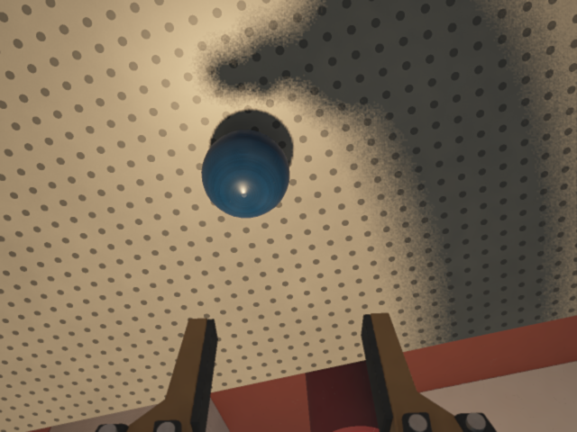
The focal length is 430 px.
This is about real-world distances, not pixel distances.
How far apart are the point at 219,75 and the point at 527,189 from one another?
241mm

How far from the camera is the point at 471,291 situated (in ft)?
1.24

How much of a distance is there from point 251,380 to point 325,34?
0.32m

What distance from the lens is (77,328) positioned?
1.254 feet

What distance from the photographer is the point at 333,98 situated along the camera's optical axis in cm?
28.6

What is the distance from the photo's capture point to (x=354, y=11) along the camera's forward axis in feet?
0.85

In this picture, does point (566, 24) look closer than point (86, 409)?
Yes

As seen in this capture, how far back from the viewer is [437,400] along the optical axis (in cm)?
145.6

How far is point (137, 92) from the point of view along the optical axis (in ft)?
0.92

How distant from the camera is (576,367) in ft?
4.68

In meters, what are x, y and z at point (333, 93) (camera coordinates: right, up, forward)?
(0.029, 0.081, 0.285)

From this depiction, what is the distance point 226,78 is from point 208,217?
10.5 cm

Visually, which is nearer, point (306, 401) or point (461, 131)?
point (461, 131)

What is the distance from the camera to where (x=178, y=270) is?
35.4cm

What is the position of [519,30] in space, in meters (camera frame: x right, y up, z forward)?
(0.144, 0.116, 0.269)

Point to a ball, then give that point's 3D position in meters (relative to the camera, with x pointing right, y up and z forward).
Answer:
(245, 174), at (-0.025, 0.024, 0.253)

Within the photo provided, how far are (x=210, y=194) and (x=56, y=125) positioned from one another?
118 millimetres

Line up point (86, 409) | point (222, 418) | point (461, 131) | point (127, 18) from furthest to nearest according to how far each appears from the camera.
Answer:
point (222, 418) > point (86, 409) > point (461, 131) > point (127, 18)
